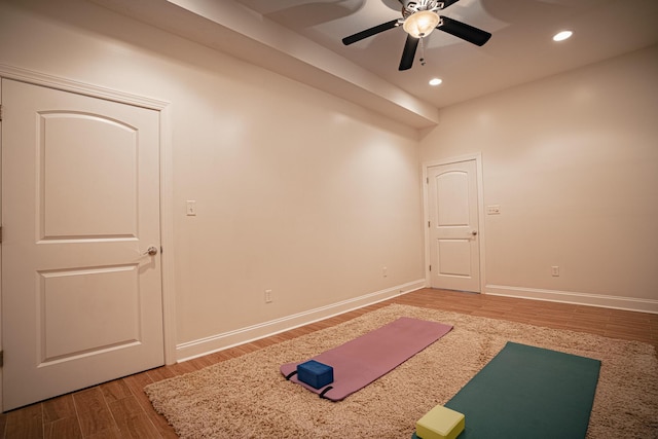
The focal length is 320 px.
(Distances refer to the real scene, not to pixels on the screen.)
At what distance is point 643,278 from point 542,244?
1033 millimetres

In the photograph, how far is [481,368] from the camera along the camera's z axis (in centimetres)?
228

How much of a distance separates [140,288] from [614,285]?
509 cm

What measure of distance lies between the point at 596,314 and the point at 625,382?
1943 mm

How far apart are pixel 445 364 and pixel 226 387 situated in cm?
157

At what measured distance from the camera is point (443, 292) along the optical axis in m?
4.98

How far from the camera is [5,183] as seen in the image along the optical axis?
1.96 m

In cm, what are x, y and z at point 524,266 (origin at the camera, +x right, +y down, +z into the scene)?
(276, 67, 446)

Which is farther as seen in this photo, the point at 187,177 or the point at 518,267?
the point at 518,267

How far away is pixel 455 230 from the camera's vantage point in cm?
510

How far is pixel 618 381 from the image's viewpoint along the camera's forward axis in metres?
2.02

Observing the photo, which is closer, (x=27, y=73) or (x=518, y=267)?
(x=27, y=73)

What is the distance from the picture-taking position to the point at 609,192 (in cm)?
386

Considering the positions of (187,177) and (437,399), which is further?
(187,177)

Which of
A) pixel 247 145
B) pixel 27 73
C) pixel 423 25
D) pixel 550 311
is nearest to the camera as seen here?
pixel 27 73

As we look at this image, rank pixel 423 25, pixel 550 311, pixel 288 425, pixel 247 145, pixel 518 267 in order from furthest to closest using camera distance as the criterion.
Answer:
pixel 518 267, pixel 550 311, pixel 247 145, pixel 423 25, pixel 288 425

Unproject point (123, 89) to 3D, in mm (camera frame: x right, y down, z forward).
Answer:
(-1554, -981, 2402)

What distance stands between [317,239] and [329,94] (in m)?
1.83

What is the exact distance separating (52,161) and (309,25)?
7.84ft

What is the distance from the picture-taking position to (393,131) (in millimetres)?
5016

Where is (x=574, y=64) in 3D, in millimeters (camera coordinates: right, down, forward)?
(3052, -1932, 3947)

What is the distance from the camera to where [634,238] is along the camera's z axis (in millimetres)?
3703

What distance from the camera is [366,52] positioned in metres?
3.53
